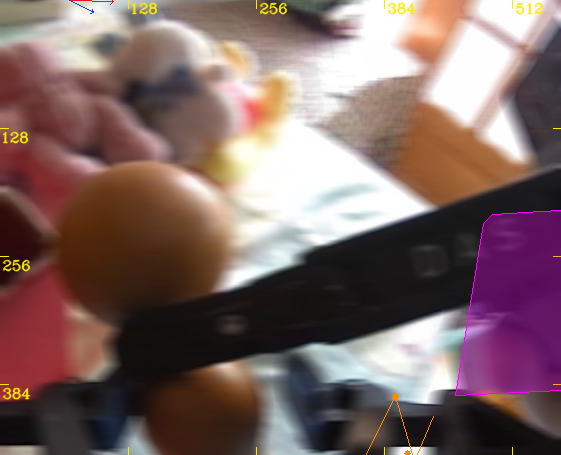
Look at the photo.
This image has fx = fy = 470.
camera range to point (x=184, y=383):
10.9 cm
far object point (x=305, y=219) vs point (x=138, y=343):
point (x=305, y=219)
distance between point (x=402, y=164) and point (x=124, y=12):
107.1 cm
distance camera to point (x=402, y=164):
159.9 cm
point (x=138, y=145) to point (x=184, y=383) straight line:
21.4 cm
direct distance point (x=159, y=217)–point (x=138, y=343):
3.1 cm
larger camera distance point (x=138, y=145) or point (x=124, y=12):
point (x=124, y=12)
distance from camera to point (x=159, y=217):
11.0 cm
